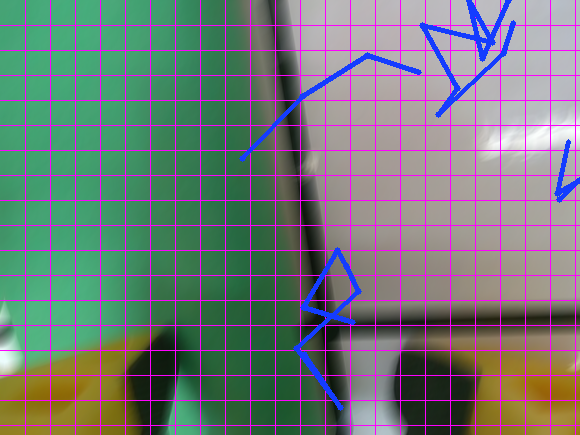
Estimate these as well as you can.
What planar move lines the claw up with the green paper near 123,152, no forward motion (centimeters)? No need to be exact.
left by 4 cm, up by 4 cm
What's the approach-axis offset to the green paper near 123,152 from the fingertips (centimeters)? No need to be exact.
approximately 1 cm
